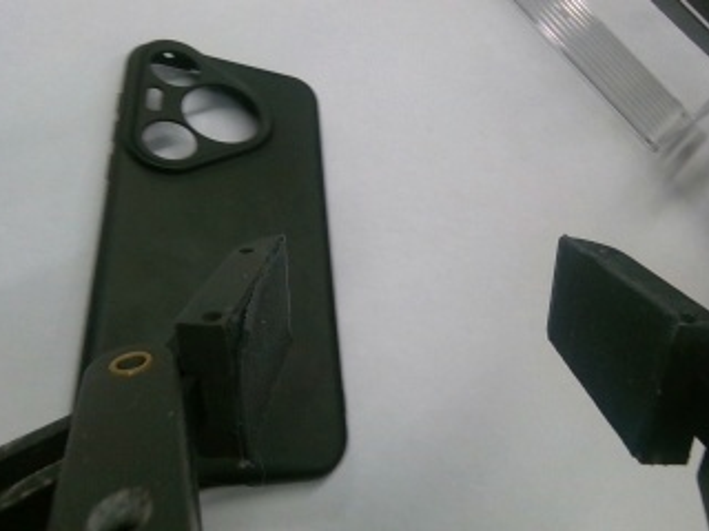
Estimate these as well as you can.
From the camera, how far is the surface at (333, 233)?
Close to 19.8 cm.

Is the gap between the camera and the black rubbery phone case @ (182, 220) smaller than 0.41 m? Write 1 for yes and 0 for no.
1

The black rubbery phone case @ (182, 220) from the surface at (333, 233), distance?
Around 5.9 cm, point to point.

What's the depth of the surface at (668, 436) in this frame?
Depth: 7.5 cm.

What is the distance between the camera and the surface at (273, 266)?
About 9.6 cm from the camera.

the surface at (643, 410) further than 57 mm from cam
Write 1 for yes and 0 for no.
1

